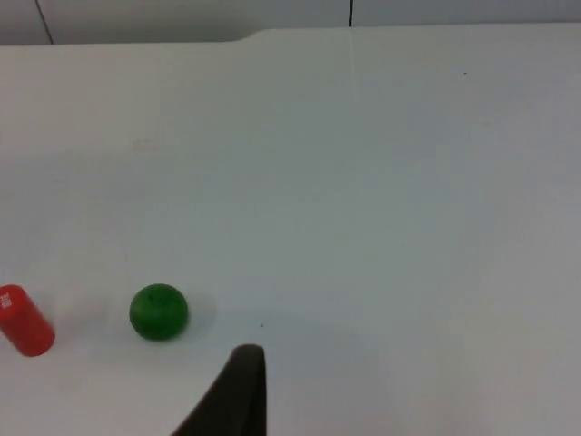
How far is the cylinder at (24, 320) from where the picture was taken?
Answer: Looking through the camera, the cylinder at (24, 320) is about 39.7 centimetres away.
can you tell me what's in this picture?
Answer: a small red cylinder and a green ball sit on a plain white surface, with a dark gripper part poking in at the bottom.
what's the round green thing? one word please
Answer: ball
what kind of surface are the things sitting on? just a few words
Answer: a plain white surface
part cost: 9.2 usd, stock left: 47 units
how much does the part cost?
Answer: the part costs 9.2 usd.
